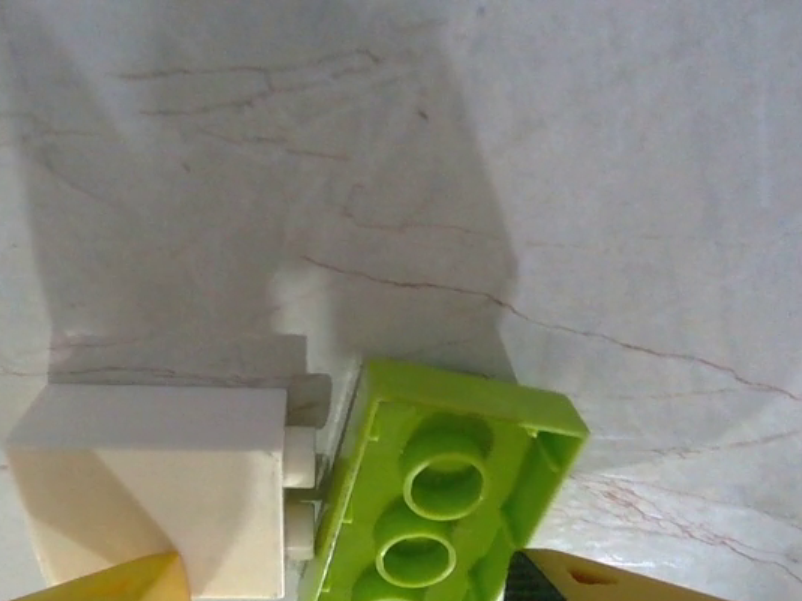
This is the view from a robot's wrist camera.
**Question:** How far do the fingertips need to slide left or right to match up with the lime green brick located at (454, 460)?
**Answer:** 0.7 inches to the right

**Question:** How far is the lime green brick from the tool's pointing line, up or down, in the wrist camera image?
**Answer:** 0.7 inches up

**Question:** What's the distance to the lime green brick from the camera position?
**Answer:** 3.6 inches

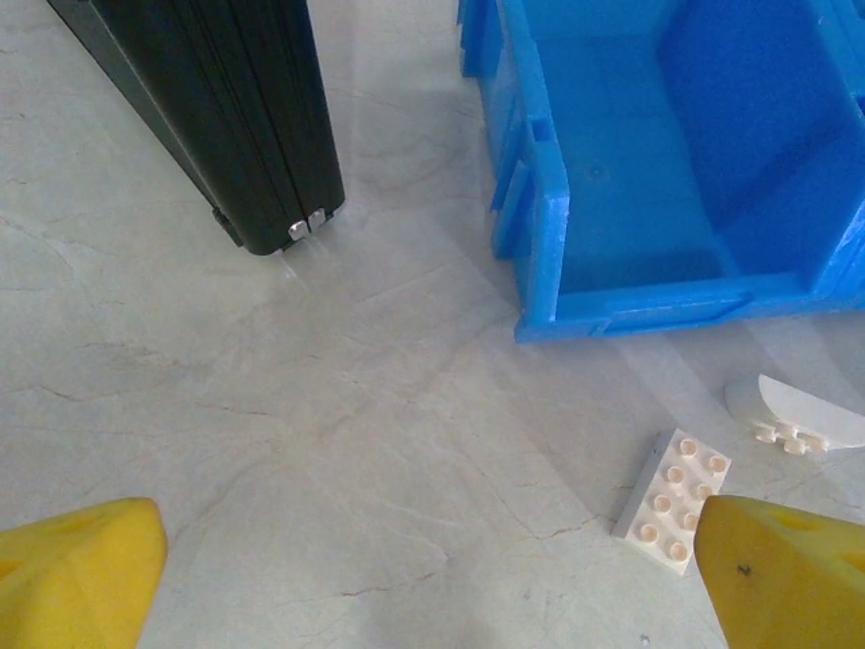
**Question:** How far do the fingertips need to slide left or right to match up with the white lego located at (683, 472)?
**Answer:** 5.1 inches to the right

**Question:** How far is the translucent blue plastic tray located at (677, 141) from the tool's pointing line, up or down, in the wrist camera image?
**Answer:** 1.2 inches up

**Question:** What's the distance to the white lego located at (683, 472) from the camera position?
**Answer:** 10.4 inches

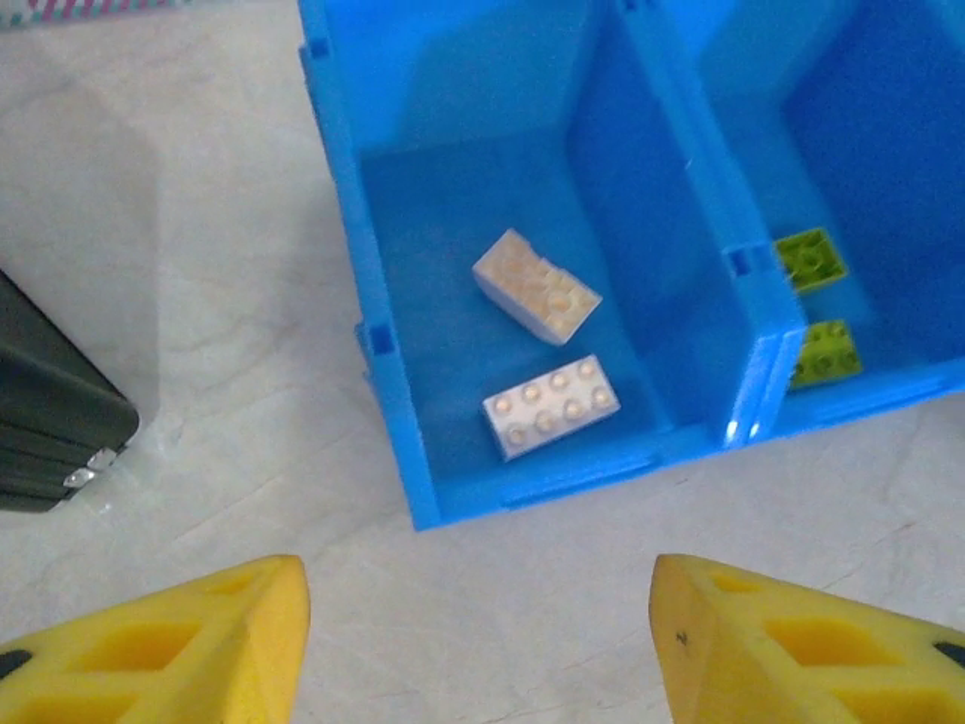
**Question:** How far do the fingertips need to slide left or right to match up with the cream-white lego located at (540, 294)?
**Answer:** 1.4 inches to the right

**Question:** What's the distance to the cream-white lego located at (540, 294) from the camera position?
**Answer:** 12.4 inches

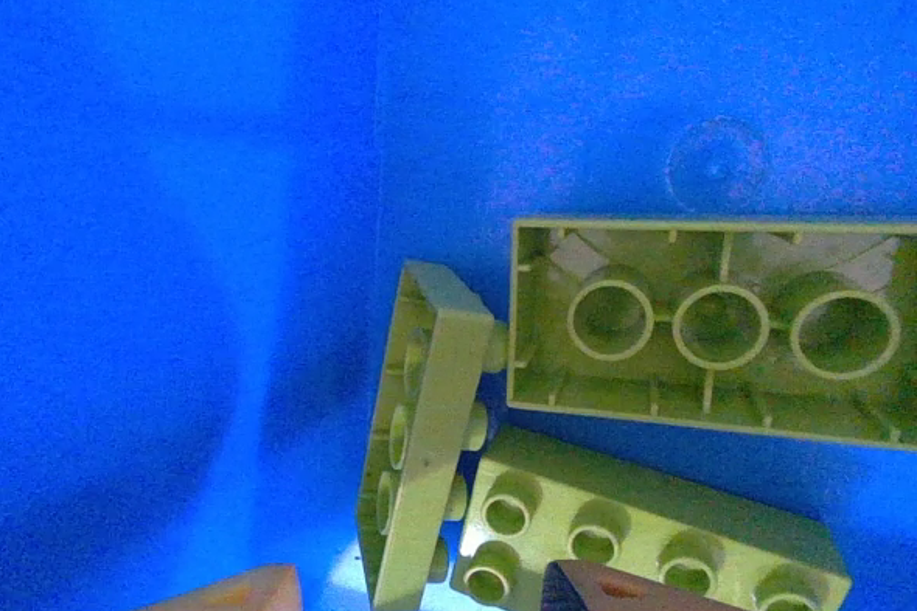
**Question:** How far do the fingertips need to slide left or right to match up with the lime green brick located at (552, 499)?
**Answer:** 0.9 inches to the right

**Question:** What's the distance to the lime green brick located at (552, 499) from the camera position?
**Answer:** 4.2 inches

